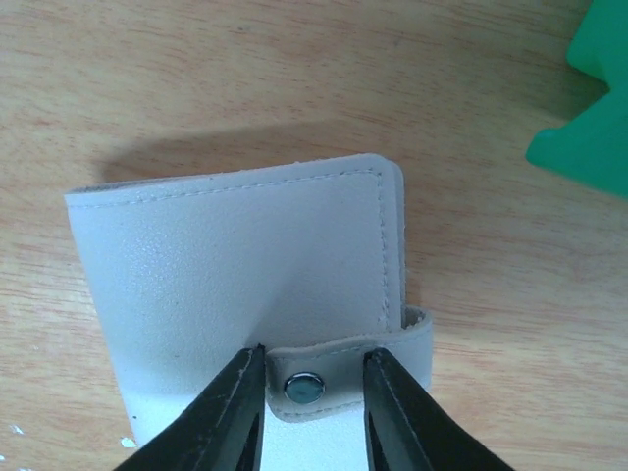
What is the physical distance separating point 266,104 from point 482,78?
5.2 centimetres

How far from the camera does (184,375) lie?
0.096 meters

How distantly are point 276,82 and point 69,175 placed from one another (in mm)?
57

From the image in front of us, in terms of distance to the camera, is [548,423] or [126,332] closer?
[126,332]

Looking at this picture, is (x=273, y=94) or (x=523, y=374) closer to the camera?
(x=273, y=94)

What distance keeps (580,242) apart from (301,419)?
0.288 feet

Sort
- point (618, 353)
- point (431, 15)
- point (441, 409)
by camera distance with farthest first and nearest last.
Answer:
point (618, 353) > point (431, 15) > point (441, 409)

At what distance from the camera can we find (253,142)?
0.309 ft

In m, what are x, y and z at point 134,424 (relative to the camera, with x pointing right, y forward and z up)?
(-0.047, 0.102, -0.051)

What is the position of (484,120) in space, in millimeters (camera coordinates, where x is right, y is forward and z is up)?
(42, 94, 27)

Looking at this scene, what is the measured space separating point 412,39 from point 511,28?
0.023 meters

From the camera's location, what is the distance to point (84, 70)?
0.088 meters

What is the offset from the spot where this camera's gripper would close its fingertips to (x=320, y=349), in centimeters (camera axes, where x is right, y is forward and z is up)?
(0.2, -0.6, 0.7)

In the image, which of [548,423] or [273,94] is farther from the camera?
[548,423]

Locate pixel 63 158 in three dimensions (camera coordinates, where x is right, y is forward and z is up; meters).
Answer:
(-0.061, 0.094, 0.018)

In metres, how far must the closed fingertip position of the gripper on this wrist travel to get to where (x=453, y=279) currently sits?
0.046

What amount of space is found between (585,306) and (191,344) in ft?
0.360

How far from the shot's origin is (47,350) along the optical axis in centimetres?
11.1

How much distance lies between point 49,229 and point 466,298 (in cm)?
11.4

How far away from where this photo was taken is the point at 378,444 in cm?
7.8

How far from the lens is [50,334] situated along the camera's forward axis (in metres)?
0.109

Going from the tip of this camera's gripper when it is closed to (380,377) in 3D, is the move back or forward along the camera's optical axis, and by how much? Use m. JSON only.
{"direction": "back", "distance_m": 0.020}

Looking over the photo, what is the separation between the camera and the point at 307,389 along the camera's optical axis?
8.9 centimetres

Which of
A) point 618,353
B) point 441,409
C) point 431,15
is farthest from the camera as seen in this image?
point 618,353

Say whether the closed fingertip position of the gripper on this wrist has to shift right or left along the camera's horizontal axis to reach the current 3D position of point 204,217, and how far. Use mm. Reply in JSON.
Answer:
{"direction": "left", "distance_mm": 24}

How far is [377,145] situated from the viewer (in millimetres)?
95

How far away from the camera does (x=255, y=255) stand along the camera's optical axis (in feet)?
0.286
